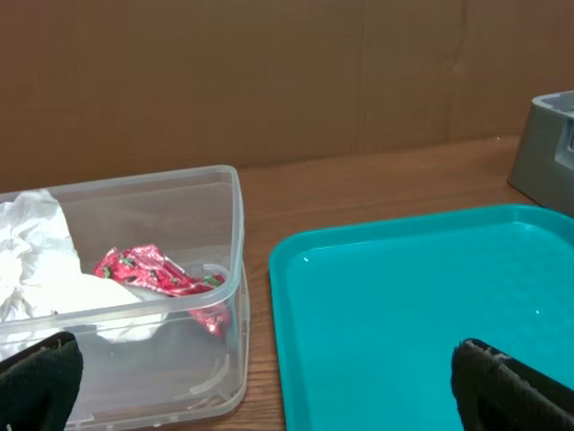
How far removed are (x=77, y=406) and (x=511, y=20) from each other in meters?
0.67

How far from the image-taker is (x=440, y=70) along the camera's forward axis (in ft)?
1.88

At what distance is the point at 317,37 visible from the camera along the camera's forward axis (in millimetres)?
532

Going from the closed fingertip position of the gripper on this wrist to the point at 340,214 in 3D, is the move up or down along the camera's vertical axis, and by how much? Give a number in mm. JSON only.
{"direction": "up", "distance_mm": 35}

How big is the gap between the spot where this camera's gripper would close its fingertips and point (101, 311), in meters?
0.15

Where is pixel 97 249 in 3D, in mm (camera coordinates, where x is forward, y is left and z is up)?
(376, 188, -34)

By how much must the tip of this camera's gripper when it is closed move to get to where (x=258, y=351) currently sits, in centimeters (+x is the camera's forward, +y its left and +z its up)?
(20.8, 1.7, -7.2)

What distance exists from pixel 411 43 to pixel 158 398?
21.02 inches

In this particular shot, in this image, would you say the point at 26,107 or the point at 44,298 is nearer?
the point at 44,298

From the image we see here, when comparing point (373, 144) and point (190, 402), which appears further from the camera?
point (373, 144)

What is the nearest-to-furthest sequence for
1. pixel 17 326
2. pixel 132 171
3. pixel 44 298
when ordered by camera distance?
pixel 17 326, pixel 44 298, pixel 132 171

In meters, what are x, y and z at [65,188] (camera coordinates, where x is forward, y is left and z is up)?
(0.350, 0.206, 0.025)

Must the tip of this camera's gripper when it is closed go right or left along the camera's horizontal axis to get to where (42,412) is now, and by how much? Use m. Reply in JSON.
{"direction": "left", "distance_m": 0.046}

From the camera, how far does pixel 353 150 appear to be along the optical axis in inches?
24.52

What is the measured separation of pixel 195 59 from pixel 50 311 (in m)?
0.38

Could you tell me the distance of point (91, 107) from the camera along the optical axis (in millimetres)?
563

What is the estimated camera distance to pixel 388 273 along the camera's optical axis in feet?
1.21

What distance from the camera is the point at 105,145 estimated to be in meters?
0.59

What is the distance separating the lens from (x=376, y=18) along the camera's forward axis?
0.53 meters

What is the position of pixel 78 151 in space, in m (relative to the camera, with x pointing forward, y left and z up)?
(0.598, 0.330, 0.101)

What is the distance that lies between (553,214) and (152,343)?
15.48 inches

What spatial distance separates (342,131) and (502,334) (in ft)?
1.27

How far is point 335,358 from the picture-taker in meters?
0.29

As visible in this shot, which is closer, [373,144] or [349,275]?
[349,275]

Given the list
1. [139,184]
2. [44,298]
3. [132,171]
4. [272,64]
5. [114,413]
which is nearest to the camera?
[114,413]

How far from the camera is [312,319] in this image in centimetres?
32.5

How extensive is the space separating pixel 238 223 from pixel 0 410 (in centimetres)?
20.8
